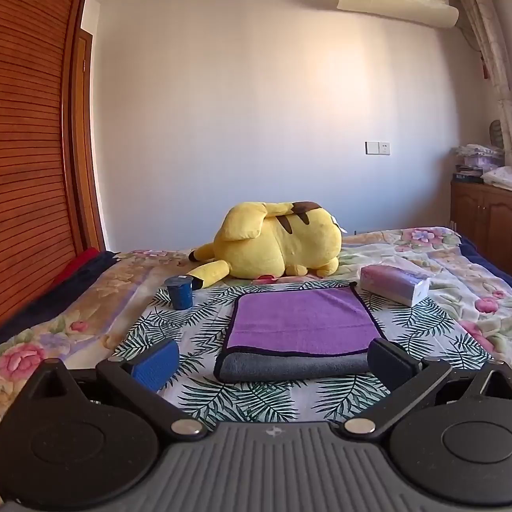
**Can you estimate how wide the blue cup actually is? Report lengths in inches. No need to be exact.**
About 2 inches.

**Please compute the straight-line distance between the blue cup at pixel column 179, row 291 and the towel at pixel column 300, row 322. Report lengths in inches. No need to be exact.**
About 11 inches.

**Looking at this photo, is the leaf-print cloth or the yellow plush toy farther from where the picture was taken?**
The yellow plush toy.

